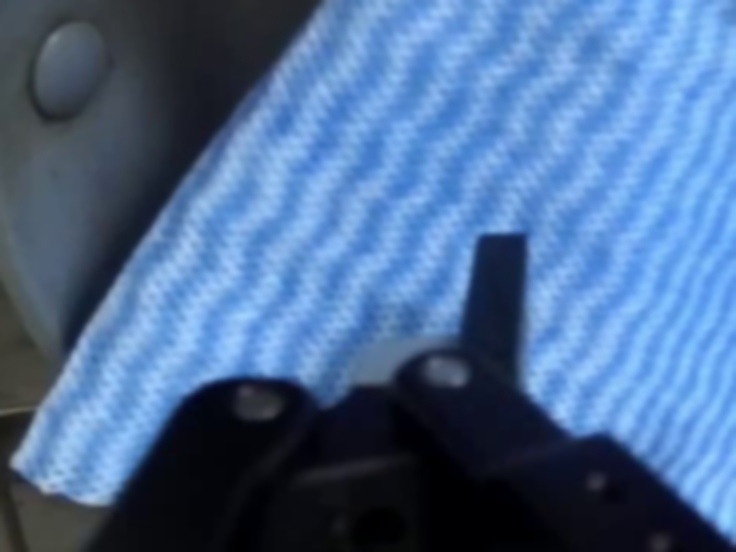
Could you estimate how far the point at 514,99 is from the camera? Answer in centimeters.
~19.2 centimeters
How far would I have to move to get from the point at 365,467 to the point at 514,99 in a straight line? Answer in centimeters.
~9.4 centimeters
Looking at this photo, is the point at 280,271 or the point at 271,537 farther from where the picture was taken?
the point at 280,271
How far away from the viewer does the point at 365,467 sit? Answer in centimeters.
~11.6 centimeters
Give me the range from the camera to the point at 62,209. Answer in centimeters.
~18.1 centimeters
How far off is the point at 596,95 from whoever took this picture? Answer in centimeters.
~19.2 centimeters
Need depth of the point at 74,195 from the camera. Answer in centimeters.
~18.2 centimeters
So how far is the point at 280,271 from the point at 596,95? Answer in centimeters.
~6.2 centimeters
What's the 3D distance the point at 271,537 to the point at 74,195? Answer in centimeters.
~9.1 centimeters
